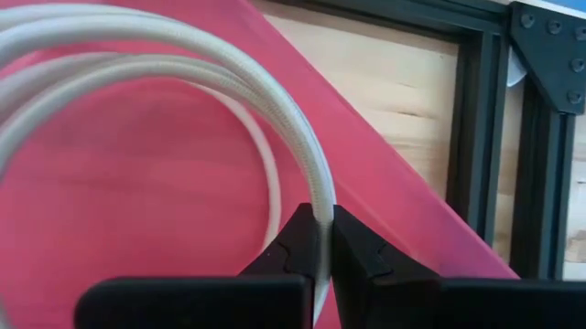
dist the surface at (x=567, y=96) to the surface at (x=276, y=191):
196 mm
depth to the surface at (x=19, y=207):
142 mm
depth at the surface at (x=262, y=78):
90 mm
